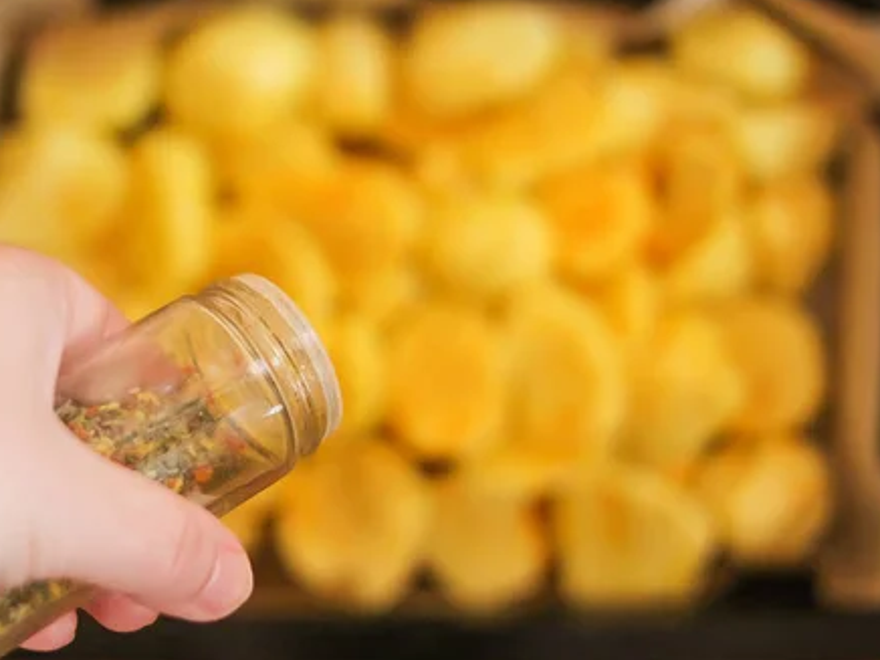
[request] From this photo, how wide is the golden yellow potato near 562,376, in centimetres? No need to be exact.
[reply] approximately 4 cm
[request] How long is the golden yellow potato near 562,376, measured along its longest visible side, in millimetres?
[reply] approximately 64 mm
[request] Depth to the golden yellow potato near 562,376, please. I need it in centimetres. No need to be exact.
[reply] approximately 69 cm
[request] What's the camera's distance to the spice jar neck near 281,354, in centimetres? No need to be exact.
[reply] approximately 45 cm
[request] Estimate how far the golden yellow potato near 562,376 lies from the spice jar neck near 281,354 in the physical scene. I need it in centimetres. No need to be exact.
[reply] approximately 26 cm
